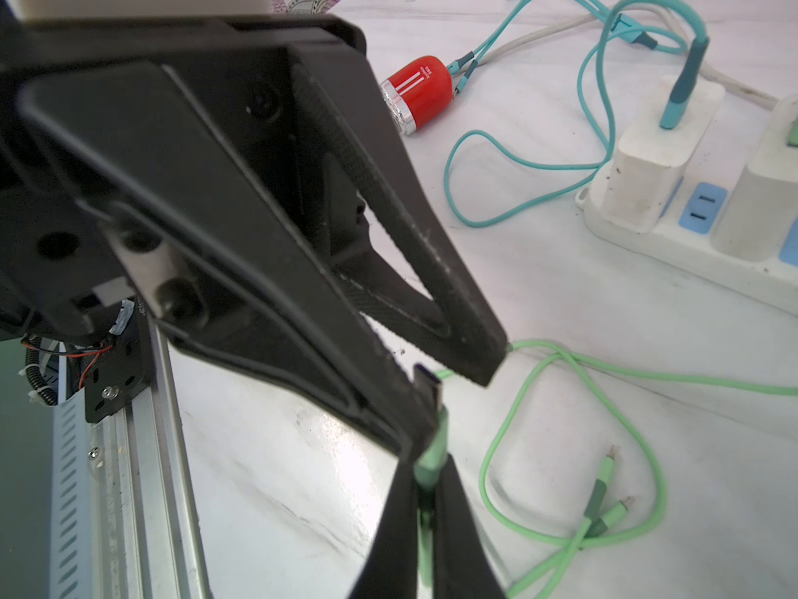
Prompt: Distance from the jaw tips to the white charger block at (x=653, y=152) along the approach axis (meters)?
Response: Close to 0.11 m.

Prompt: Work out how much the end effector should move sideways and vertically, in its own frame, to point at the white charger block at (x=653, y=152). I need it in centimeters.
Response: Move 11 cm right and 7 cm up.

